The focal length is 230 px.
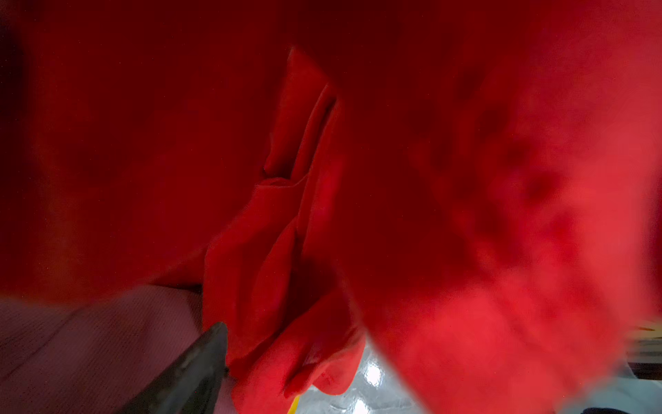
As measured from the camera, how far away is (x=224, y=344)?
0.093 m

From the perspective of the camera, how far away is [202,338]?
0.267ft

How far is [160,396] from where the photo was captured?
0.196 feet

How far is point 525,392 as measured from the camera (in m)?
0.063

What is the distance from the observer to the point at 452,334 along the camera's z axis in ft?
0.226

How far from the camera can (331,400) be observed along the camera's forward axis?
10.26 inches

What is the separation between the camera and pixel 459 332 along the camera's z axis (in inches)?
2.69

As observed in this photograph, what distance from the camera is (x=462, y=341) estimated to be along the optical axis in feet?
0.223

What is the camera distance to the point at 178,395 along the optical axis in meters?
0.064
